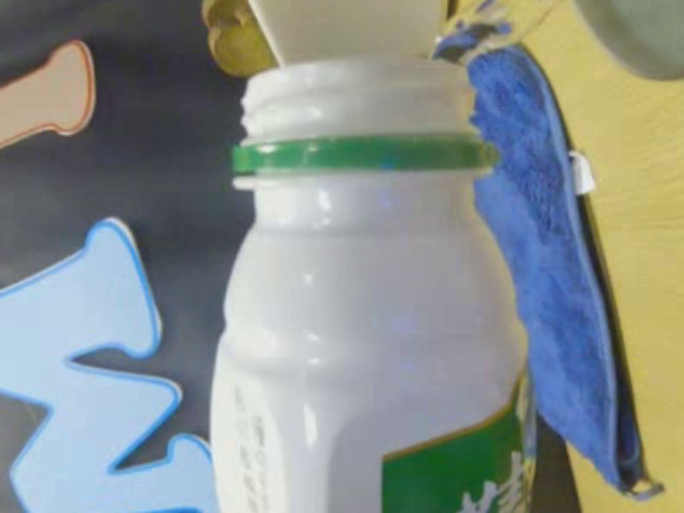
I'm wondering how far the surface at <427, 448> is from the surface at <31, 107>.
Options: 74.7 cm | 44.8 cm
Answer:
74.7 cm
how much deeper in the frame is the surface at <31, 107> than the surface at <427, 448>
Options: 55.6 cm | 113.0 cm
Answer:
55.6 cm
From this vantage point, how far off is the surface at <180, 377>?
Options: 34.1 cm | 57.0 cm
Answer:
57.0 cm
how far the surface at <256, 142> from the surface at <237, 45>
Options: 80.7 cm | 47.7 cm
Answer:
47.7 cm
